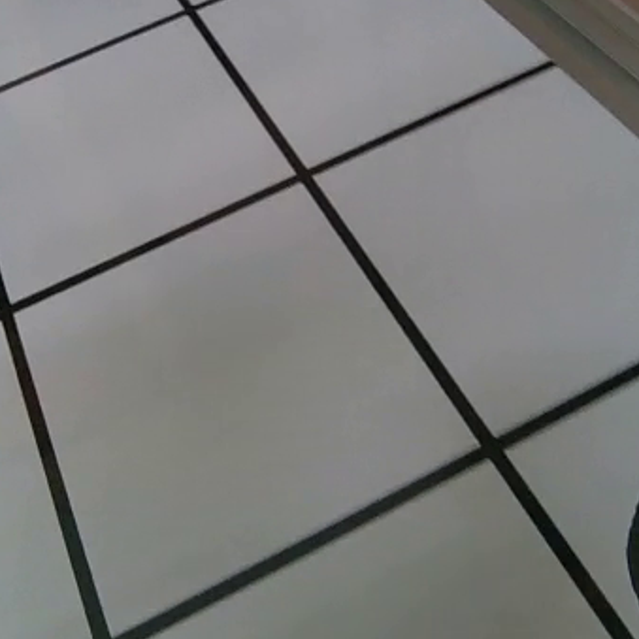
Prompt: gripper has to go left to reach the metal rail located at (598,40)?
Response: no

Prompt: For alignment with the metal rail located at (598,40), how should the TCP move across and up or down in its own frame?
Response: right: 0.113m and up: 0.025m

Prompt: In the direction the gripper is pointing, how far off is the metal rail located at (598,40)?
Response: 0.191m

